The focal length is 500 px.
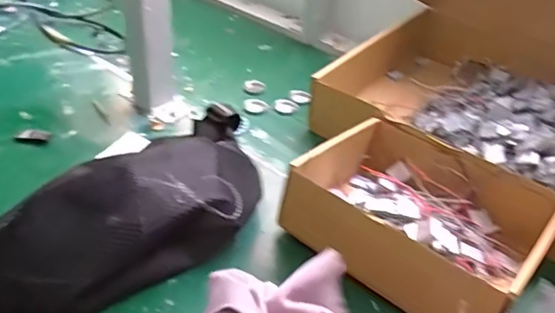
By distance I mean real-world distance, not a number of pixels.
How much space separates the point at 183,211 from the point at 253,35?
512 mm

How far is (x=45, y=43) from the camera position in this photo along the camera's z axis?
0.822 metres

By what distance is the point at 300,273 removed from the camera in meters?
0.340

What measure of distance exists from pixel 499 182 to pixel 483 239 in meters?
0.060

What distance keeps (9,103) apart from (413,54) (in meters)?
0.589

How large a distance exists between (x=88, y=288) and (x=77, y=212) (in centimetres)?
5.9

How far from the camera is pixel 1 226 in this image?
40.0 cm

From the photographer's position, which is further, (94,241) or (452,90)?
(452,90)

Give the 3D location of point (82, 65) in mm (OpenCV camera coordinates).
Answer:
(-299, -140, 758)

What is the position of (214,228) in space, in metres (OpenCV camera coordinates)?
(-0.059, 0.067, 0.465)

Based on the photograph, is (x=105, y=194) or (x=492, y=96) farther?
(x=492, y=96)

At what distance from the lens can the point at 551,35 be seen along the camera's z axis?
2.282 feet

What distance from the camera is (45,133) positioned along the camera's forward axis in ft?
1.906

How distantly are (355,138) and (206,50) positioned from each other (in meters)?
0.380

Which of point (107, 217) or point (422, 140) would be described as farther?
point (422, 140)

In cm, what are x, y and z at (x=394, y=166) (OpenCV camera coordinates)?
(13.3, 1.1, 56.9)

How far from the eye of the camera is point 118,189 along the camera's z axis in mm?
413

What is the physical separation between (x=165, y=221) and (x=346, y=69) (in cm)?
34.1

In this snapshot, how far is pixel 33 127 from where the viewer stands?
23.80 inches

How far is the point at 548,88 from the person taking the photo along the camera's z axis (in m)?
0.637

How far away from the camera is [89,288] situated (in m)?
0.385

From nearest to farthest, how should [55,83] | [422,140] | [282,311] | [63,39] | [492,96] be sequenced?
[282,311], [422,140], [492,96], [55,83], [63,39]

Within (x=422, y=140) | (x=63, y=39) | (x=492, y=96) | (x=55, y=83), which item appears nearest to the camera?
(x=422, y=140)
